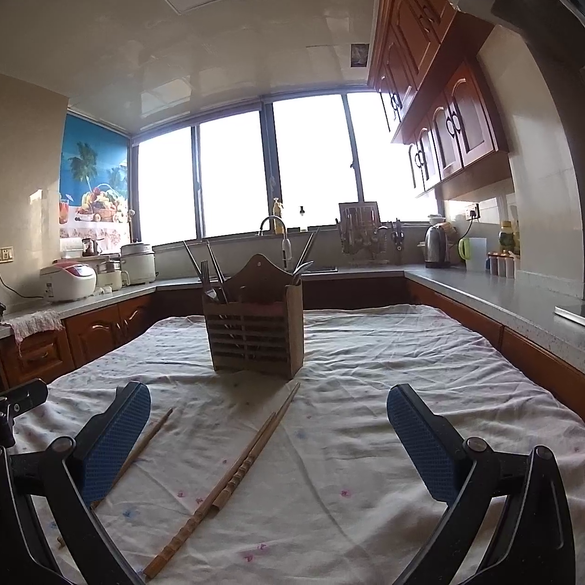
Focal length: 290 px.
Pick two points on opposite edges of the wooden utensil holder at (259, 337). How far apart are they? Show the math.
Physical size ≈ 15.4 cm
Edges: (209, 341), (303, 329)
Size in pixels = √((303 - 209)² + (341 - 329)²) = 95 px
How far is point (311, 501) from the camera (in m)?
0.178
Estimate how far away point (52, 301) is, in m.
1.244
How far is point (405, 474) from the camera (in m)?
0.186
